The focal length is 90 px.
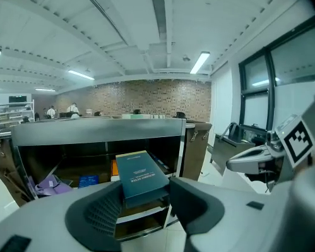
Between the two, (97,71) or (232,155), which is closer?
(232,155)

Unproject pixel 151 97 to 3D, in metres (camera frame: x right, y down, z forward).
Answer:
(-0.212, -1.138, 3.750)

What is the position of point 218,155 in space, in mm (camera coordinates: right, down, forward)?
(1389, 635, 1928)

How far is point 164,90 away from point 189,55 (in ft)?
5.057

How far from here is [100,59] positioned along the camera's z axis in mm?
2430

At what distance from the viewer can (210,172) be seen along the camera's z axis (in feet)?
5.796

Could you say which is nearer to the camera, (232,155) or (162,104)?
(232,155)

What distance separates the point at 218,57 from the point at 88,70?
4.260 meters

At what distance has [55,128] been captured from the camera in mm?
202

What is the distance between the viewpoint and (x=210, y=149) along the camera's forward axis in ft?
9.856

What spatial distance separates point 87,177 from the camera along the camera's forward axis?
352mm

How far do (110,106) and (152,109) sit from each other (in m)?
1.829

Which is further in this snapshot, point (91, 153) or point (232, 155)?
point (232, 155)

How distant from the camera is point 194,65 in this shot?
243.5 cm

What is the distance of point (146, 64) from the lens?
274.6 centimetres

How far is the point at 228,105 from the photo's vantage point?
2503mm

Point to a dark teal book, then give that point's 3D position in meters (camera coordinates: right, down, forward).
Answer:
(142, 174), at (-0.015, 0.052, 0.092)

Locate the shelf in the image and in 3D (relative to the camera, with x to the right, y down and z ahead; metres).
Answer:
[99, 132], at (-0.189, 0.020, 0.275)

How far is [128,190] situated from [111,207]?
0.023m
